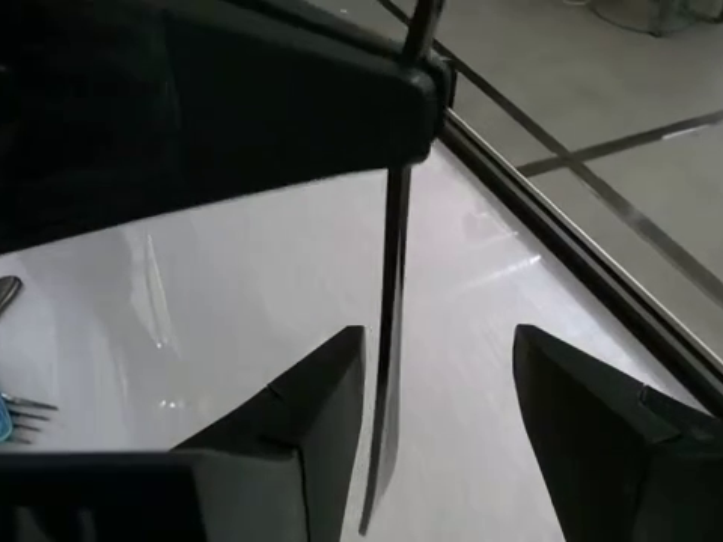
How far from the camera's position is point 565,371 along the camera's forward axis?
0.082 metres

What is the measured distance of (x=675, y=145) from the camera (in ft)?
6.406

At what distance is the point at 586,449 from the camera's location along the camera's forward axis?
75 millimetres

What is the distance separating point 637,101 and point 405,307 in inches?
93.28

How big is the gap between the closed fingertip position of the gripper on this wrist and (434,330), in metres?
0.233

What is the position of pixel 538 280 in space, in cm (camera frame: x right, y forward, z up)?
(13.6, 36.8, -0.7)

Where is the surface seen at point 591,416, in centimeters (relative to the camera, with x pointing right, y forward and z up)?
(3.5, 7.3, -2.2)

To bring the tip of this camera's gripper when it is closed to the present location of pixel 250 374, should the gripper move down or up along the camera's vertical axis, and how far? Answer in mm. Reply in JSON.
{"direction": "down", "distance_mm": 47}

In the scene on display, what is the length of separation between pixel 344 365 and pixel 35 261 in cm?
38.1

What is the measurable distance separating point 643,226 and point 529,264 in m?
1.519

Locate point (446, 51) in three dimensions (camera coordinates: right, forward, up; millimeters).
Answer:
(442, 2499, 1132)

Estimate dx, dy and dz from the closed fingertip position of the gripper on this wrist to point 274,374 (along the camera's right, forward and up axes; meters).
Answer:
(-0.074, 0.208, -0.047)

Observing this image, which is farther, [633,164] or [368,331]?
[633,164]

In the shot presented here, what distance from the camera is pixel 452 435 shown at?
11.35 inches

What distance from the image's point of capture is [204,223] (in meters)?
0.407

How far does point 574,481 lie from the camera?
79 millimetres

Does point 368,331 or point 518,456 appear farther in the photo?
point 368,331

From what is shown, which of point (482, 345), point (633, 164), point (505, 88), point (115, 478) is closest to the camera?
point (115, 478)

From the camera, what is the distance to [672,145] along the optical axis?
76.86 inches

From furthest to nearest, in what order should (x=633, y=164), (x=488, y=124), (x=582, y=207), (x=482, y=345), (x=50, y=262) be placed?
(x=488, y=124) → (x=633, y=164) → (x=582, y=207) → (x=50, y=262) → (x=482, y=345)

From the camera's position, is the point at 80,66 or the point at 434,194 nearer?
the point at 80,66

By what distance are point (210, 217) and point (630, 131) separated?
83.51 inches

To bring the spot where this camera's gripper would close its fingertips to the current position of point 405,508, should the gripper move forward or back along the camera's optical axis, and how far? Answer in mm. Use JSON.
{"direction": "forward", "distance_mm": 154}

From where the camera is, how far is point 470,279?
0.368 m

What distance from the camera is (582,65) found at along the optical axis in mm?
2404

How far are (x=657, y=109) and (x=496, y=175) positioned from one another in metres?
2.202
